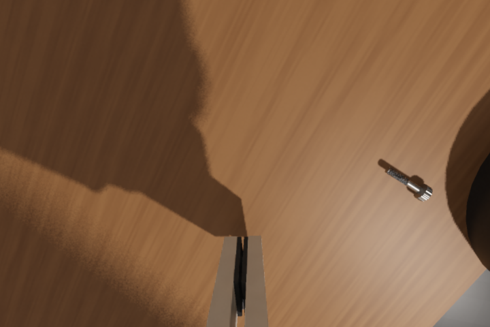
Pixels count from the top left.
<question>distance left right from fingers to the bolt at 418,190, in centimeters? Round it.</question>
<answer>7 centimetres to the right.</answer>
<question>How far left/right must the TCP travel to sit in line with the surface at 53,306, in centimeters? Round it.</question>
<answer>11 centimetres to the left.</answer>
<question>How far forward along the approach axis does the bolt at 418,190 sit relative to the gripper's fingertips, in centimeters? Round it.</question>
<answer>About 1 centimetre.</answer>
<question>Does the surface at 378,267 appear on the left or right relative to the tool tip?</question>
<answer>Right.</answer>
